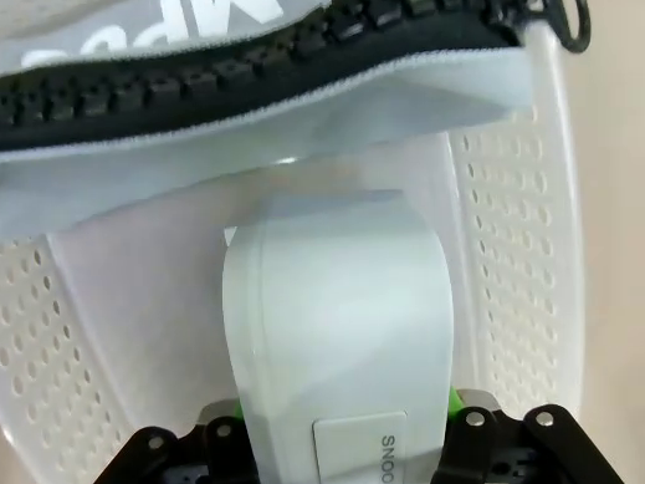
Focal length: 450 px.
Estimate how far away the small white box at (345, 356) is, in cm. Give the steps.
True size ~ 4.6 cm
Opposite edges: (232, 361), (453, 352)
Apparent size = sqrt((453 - 232)**2 + (361 - 352)**2) = 221 px
Depth = focal length * true size / apparent size = 450 * 4.6 / 221 = 9.4 cm
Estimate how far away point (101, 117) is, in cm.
8.1
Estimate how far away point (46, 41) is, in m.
0.12
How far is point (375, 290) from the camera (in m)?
0.09
